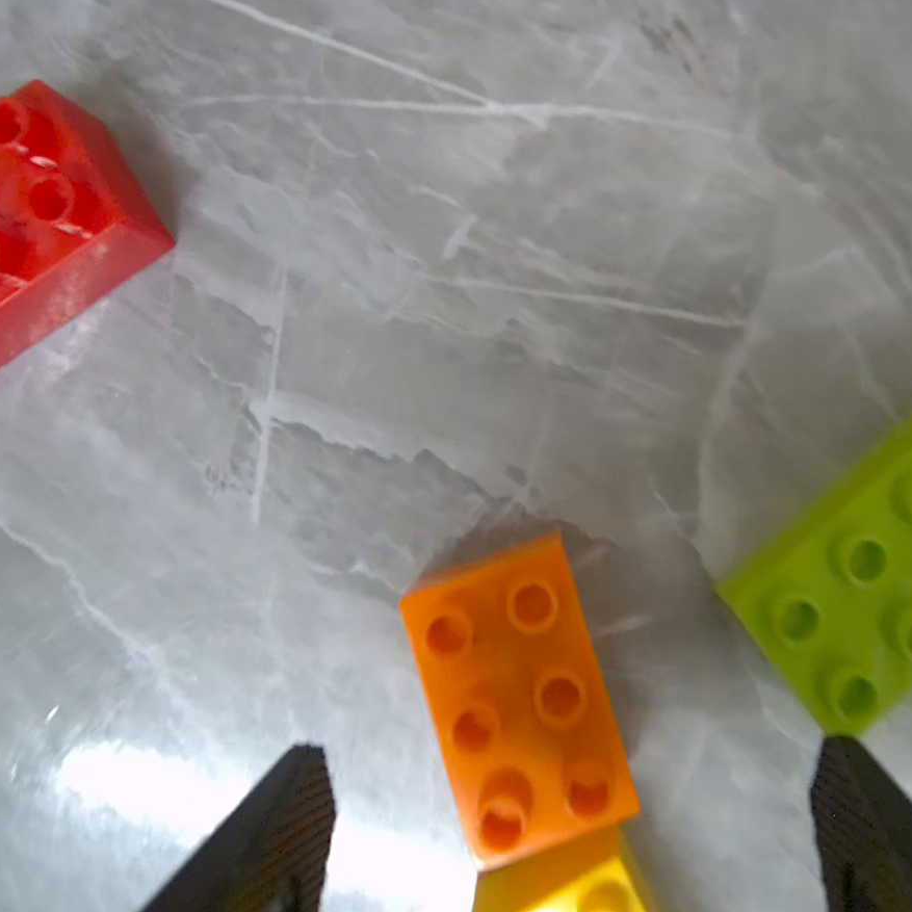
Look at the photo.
Please tell me the depth of the lime green brick at pixel (x=883, y=581) as seen from the camera. Measure in inches.
The range from the camera to the lime green brick at pixel (x=883, y=581) is 5.1 in.

Please tell me the depth of the orange brick at pixel (x=509, y=663) as seen from the camera. Measure in inches.
The range from the camera to the orange brick at pixel (x=509, y=663) is 5.1 in.

To pick up the orange brick at pixel (x=509, y=663), how wide is it across (inches)?
Width-wise, the orange brick at pixel (x=509, y=663) comes in at 1.2 in.

How far is the lime green brick at pixel (x=883, y=581) to the orange brick at pixel (x=509, y=663) (inches)?
A straight line from the lime green brick at pixel (x=883, y=581) to the orange brick at pixel (x=509, y=663) would be 2.8 in long.

